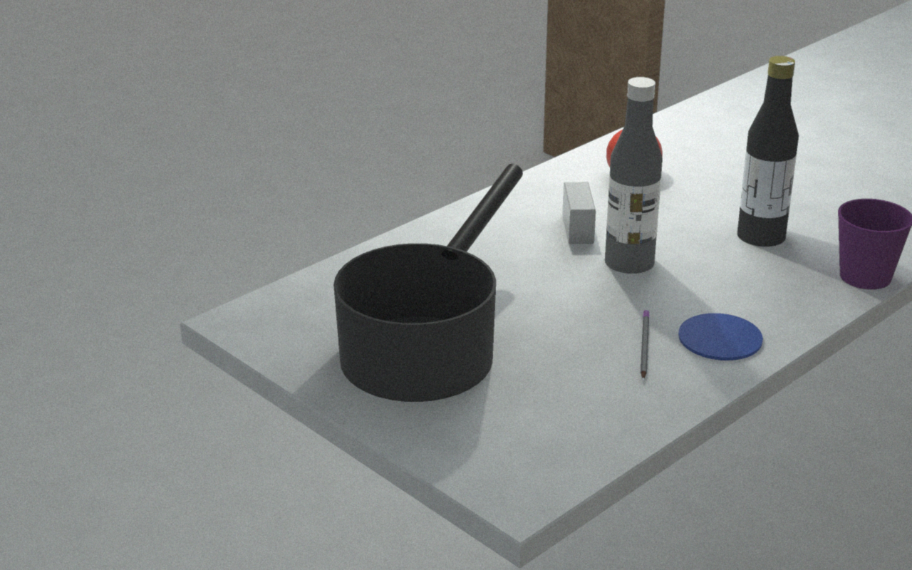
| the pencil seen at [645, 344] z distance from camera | 1.55 metres. |
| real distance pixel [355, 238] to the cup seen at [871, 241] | 1.72 metres. |
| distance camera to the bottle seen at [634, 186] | 1.64 metres. |
